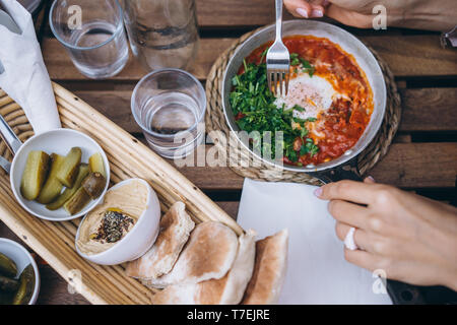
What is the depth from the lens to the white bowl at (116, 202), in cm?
50.4
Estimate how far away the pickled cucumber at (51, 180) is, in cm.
54.7
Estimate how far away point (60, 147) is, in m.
0.552
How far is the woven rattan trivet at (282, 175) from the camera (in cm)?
60.6
